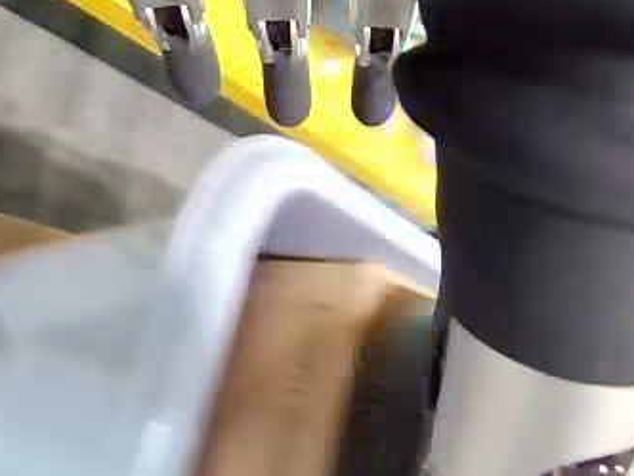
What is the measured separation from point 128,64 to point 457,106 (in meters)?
0.715

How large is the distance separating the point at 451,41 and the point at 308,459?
22.2 centimetres

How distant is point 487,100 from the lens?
0.172 feet

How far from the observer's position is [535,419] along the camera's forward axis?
0.071 m

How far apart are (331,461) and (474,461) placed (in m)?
0.166

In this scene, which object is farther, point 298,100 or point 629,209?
point 298,100

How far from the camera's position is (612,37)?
0.142 feet

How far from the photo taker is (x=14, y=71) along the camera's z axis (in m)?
0.619

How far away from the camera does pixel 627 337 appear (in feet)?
0.192

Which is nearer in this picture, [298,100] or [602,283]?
[602,283]

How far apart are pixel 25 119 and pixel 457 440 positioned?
64.8cm

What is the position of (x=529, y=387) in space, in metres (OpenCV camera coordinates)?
(0.026, 0.018, 0.069)

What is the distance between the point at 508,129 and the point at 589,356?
2.9cm

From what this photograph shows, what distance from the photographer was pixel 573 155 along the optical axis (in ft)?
0.158

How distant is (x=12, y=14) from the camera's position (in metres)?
0.614

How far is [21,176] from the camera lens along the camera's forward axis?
24.75 inches

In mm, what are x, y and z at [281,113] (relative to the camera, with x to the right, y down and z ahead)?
(-13, -44, 204)

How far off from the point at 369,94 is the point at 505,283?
0.407ft

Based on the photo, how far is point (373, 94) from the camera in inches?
6.88

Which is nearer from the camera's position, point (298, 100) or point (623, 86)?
point (623, 86)

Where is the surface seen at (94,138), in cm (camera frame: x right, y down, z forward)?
(-24.9, -11.3, 67.8)
